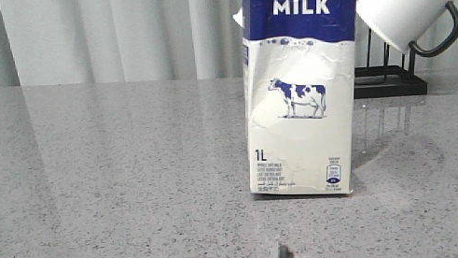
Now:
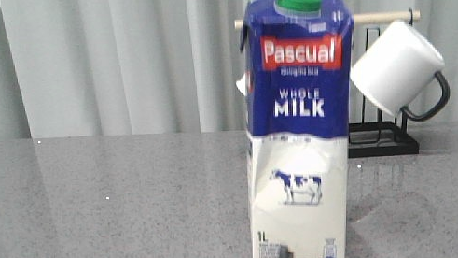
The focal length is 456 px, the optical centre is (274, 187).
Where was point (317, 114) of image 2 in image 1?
[322, 11]
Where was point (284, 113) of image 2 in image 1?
[285, 11]
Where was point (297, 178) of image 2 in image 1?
[298, 87]
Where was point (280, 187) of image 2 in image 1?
[280, 98]
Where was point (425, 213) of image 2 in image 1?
[435, 144]
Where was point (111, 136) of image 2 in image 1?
[103, 83]
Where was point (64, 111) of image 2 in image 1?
[54, 57]
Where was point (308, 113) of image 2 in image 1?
[311, 11]
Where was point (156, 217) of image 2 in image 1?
[148, 151]
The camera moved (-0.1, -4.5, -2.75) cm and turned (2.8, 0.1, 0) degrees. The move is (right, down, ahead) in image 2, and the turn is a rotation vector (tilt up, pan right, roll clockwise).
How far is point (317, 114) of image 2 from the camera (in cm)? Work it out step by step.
Same point in image 1: (322, 11)
Lens distortion: small
With the camera's turn undone = (322, 11) rotated by (-2.8, -0.1, 0) degrees = (320, 36)
Parallax in y = 36 - 114 = -78 px
Pixels from centre = 36 - 187 = -151 px
Depth = (focal length × move down - pixels from centre × move ahead) / parallax = (456 × (-4.5) - (-151) × (-2.75)) / (-78) = (-2052 - 415.25) / (-78) = -2467.25 / (-78) = 31.6 cm
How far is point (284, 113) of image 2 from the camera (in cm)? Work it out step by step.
Same point in image 1: (285, 11)
Lens distortion: small
With the camera's turn undone = (285, 11) rotated by (-2.8, -0.1, 0) degrees = (284, 36)
Parallax in y = 36 - 113 = -77 px
Pixels from centre = 36 - 187 = -151 px
Depth = (focal length × move down - pixels from centre × move ahead) / parallax = (456 × (-4.5) - (-151) × (-2.75)) / (-77) = (-2052 - 415.25) / (-77) = -2467.25 / (-77) = 32.0 cm
